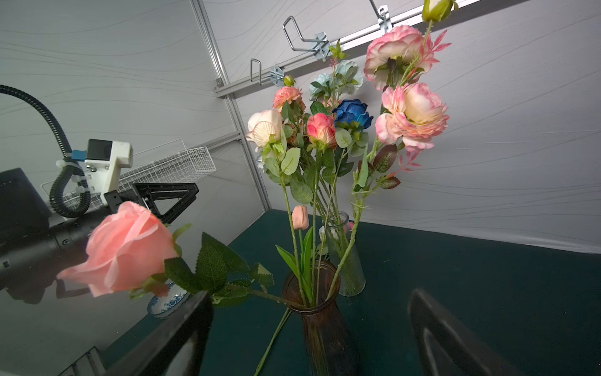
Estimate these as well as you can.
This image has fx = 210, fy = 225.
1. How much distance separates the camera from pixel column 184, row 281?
around 169 millimetres
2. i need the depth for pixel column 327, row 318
around 347 millimetres
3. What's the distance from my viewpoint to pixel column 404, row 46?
around 232 millimetres
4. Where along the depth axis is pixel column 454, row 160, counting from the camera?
around 588 millimetres
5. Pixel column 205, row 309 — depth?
around 90 millimetres
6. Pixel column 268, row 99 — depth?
around 879 millimetres
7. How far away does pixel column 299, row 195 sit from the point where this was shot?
around 400 millimetres
